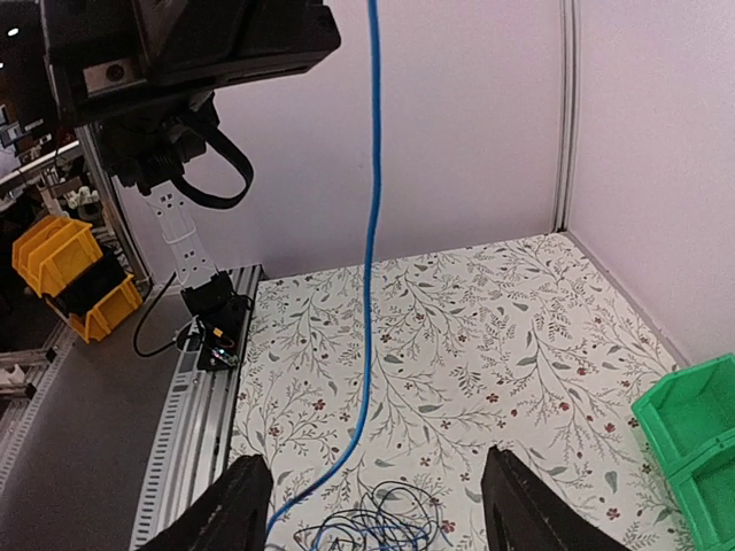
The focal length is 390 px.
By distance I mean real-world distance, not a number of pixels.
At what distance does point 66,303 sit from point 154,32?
80.4cm

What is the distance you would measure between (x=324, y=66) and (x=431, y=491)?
0.714 meters

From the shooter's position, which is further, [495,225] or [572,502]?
[495,225]

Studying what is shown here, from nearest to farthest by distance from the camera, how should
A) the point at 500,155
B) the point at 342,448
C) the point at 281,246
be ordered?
the point at 342,448, the point at 500,155, the point at 281,246

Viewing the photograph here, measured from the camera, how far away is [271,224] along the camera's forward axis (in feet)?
2.757

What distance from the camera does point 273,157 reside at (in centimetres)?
75.6

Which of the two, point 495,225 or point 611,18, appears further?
point 495,225

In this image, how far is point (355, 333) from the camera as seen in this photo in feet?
2.183

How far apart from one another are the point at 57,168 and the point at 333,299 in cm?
77.2

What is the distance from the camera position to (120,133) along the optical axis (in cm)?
16.2

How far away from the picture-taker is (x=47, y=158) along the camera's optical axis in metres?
0.706

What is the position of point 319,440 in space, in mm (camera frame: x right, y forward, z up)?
(-67, 497, -227)

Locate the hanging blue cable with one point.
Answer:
(371, 230)

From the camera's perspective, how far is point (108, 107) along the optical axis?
0.302 ft

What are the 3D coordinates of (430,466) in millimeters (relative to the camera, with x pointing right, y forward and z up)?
(76, 445, -242)

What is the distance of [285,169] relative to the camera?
77.2 centimetres

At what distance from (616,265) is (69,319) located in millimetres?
1186

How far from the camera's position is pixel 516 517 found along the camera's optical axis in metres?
0.073
